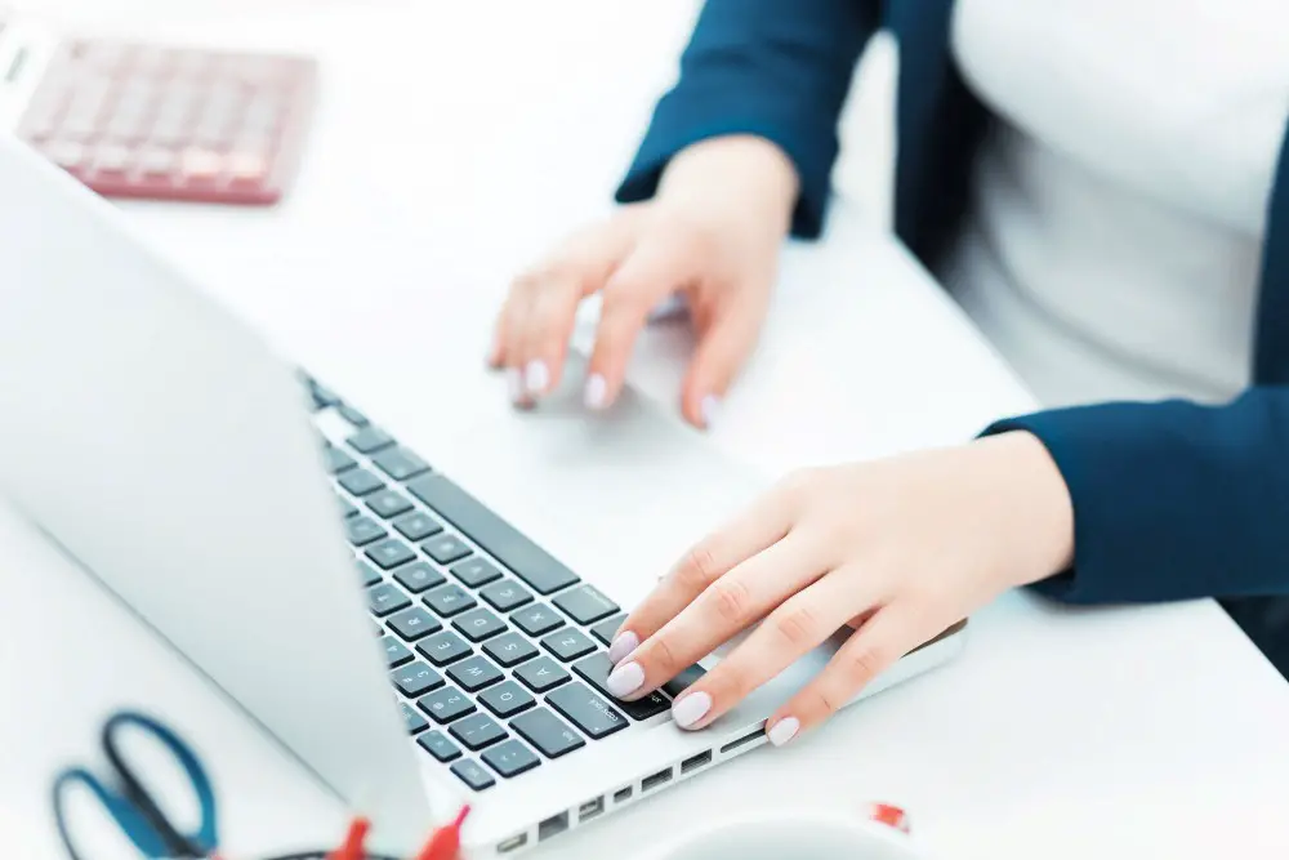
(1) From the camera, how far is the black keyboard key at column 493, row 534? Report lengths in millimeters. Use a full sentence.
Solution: In camera coordinates, the black keyboard key at column 493, row 534 has a depth of 1032mm.
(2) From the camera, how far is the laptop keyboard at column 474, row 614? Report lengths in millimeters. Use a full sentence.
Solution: In camera coordinates, the laptop keyboard at column 474, row 614 has a depth of 981mm.
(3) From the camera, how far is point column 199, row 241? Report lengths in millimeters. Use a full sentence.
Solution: In camera coordinates, point column 199, row 241 has a depth of 1251mm.
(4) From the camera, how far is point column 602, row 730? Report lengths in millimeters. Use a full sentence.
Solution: In camera coordinates, point column 602, row 730 has a depth of 926mm.
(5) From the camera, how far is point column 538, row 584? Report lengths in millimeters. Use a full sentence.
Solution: In camera coordinates, point column 538, row 584 has a depth of 1003mm.
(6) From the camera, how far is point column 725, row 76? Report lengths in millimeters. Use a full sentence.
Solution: In camera coordinates, point column 725, row 76 has a depth of 1343mm.
